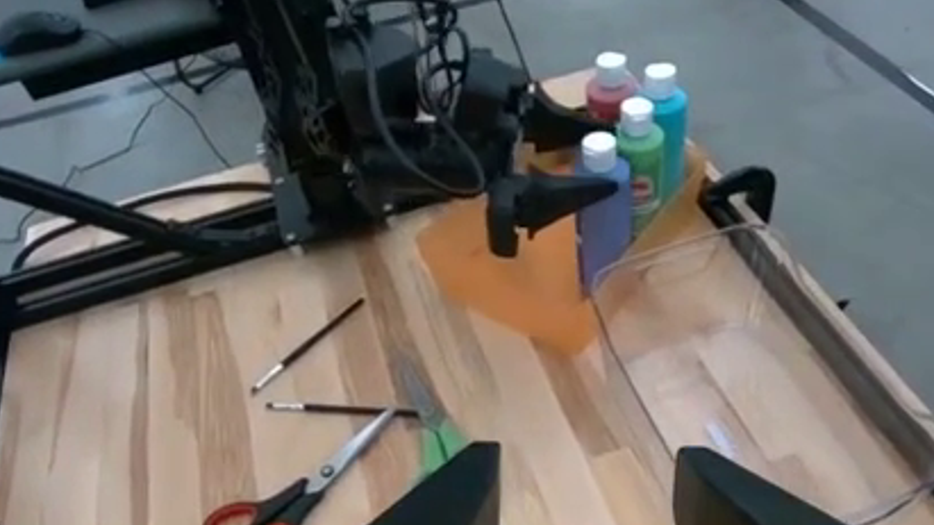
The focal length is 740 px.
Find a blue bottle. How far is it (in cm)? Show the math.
Location: (664, 94)
Edge pixels: (658, 65), (681, 185)
Size in pixels = √((681 − 658)² + (185 − 65)²) = 122 px
Real size ≈ 11.3 cm
Depth = focal length × real size ÷ size in pixels = 740 × 11.3 ÷ 122 = 68.5 cm
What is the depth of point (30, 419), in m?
0.69
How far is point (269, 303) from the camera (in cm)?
76.4
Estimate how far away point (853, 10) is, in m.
2.74
